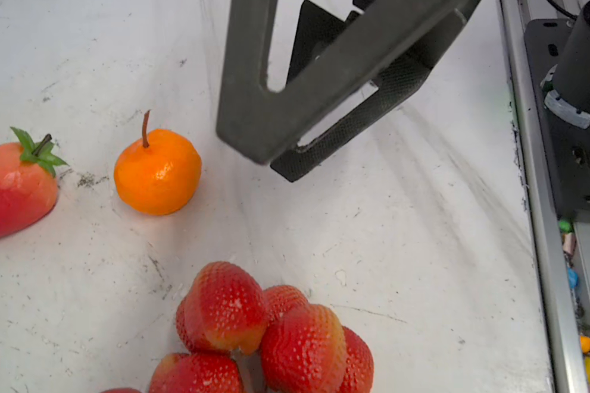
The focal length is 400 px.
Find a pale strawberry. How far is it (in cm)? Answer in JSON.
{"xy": [303, 342], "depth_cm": 16.3}
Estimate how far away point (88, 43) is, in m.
0.470
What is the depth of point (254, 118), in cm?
9.6
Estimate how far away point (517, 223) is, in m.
0.252
